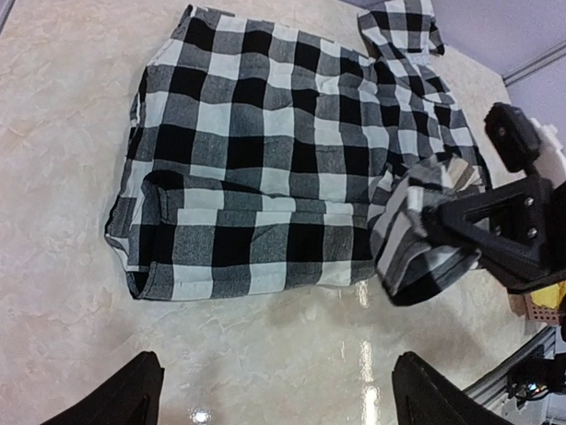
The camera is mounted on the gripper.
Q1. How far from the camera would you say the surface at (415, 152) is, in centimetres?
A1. 45

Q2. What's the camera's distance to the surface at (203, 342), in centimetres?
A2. 29

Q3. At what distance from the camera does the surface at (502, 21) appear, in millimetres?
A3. 507

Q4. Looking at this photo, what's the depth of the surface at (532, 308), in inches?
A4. 21

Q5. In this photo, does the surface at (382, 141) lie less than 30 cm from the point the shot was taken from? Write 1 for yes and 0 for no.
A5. 0

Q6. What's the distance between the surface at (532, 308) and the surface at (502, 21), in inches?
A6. 26

